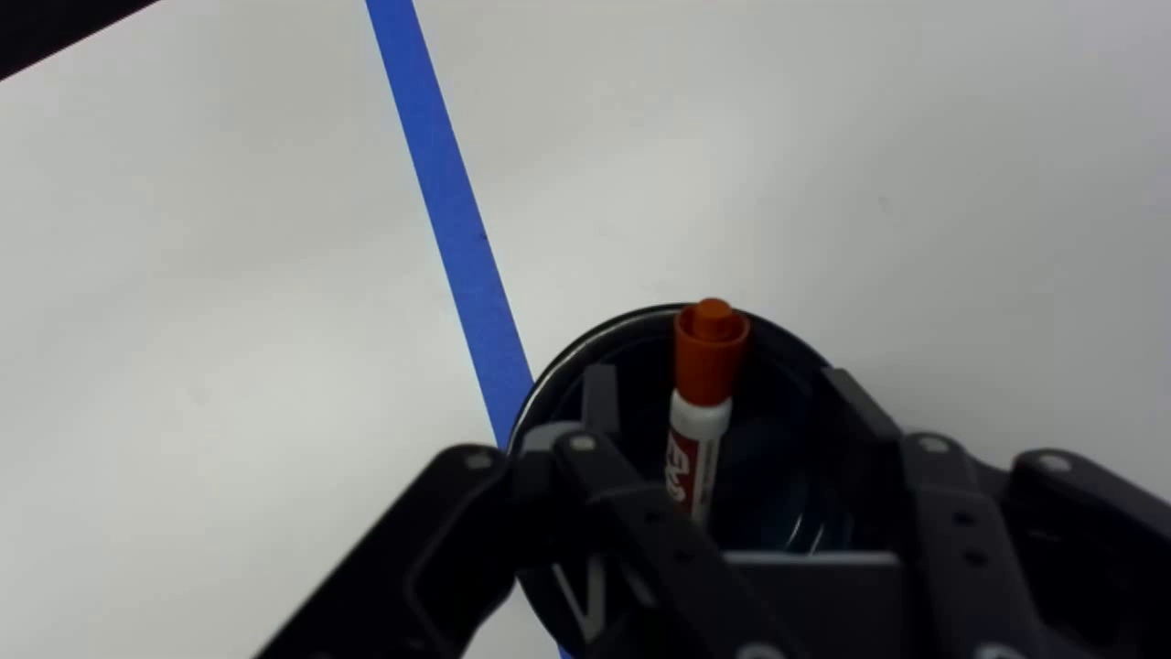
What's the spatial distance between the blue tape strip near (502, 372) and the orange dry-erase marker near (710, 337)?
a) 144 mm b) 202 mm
a)
